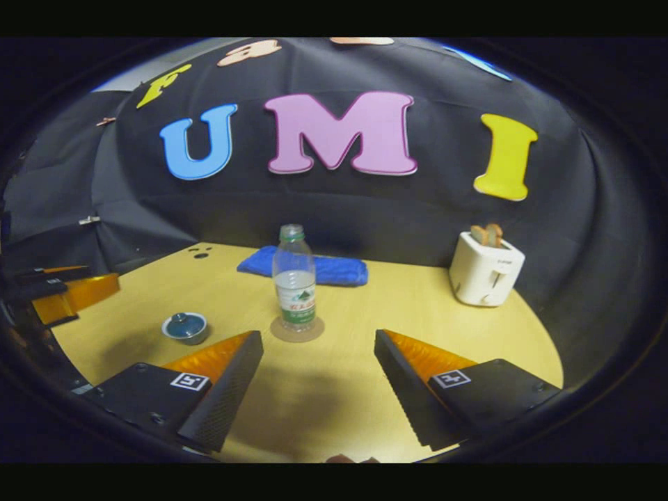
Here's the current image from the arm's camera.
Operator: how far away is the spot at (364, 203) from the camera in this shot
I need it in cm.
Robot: 66.8 centimeters
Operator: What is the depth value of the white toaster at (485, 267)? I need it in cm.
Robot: 45.4 centimeters
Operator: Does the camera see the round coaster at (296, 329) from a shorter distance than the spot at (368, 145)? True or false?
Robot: true
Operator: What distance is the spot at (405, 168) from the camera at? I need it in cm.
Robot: 59.8 centimeters
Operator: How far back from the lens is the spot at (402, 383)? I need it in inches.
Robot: 3.6 inches
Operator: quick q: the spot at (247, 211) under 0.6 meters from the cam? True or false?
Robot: false
